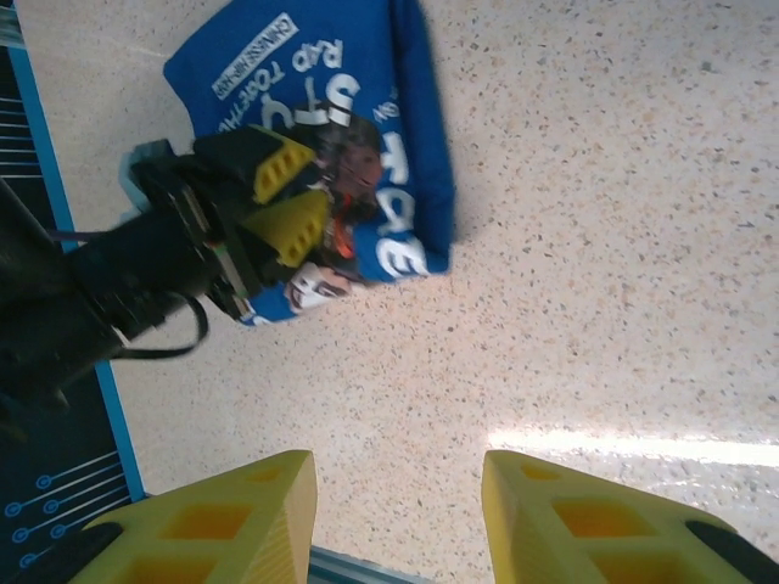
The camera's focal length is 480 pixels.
| sideways and up-down fingertip shift to the blue t-shirt at column 414, row 146 | right 0.4 inches, up 1.1 inches |
| the blue t-shirt at column 414, row 146 offset from the jaw tips along pointing direction | 8.6 inches |
